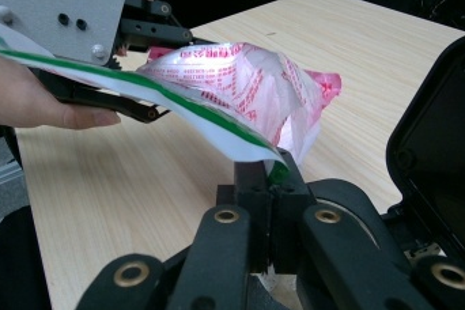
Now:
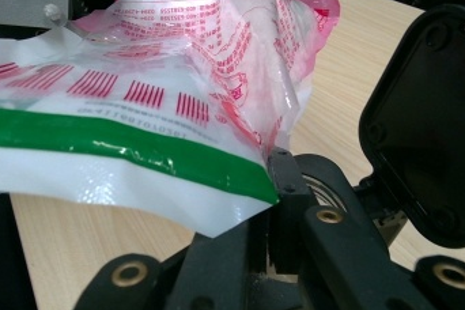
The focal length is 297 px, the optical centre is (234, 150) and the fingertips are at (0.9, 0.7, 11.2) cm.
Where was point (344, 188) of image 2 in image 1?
[371, 215]
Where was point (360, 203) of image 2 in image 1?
[389, 232]
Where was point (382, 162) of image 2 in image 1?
[412, 190]
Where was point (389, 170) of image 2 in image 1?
[420, 198]
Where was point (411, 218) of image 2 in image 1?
[446, 251]
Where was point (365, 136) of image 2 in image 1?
[392, 162]
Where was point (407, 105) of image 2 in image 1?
[440, 132]
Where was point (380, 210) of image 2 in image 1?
[411, 241]
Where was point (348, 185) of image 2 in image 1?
[376, 213]
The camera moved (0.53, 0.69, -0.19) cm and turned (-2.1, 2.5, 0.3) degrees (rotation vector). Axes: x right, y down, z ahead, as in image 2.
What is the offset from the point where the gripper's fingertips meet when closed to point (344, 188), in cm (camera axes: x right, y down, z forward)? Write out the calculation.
Match in image 1: (371, 215)
Lens distortion: small
Corrected for the turn = (371, 215) rotated by (2.1, -2.5, -0.3) degrees = (355, 202)
Disparity in y = 202 − 188 = 14 px
Pixels from centre = 202 − 150 = 52 px
Depth = (focal length × move down − pixels from centre × move ahead) ÷ disparity = (297 × 0.69 − 52 × (-0.19)) ÷ 14 = (204.93 − (-9.88)) ÷ 14 = 214.81 ÷ 14 = 15.3 cm
Right of the camera = (x − centre x) × depth ÷ focal length = (344 − 234) × 15.3 ÷ 297 = 5.7 cm
Down from the camera = (y − centre y) × depth ÷ focal length = (188 − 150) × 15.3 ÷ 297 = 2.0 cm
Offset = (right, down, depth) − fingertips = (5.7, 2.0, 15.3) − (0.9, 0.7, 11.2) = (4.8, 1.3, 4.1) cm
Between the fingers? no
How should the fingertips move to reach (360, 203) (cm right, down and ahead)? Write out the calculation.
Match in image 1: (389, 232)
Lens distortion: small
Corrected for the turn = (389, 232) rotated by (2.1, -2.5, -0.3) degrees = (372, 218)
Disparity in y = 218 − 203 = 15 px
Pixels from centre = 218 − 150 = 68 px
Depth = (focal length × move down − pixels from centre × move ahead) ÷ disparity = (297 × 0.69 − 68 × (-0.19)) ÷ 15 = (204.93 − (-12.92)) ÷ 15 = 217.85 ÷ 15 = 14.5 cm
Right of the camera = (x − centre x) × depth ÷ focal length = (360 − 234) × 14.5 ÷ 297 = 6.2 cm
Down from the camera = (y − centre y) × depth ÷ focal length = (203 − 150) × 14.5 ÷ 297 = 2.6 cm
Offset = (right, down, depth) − fingertips = (6.2, 2.6, 14.5) − (0.9, 0.7, 11.2) = (5.3, 1.9, 3.3) cm
Between the fingers? no
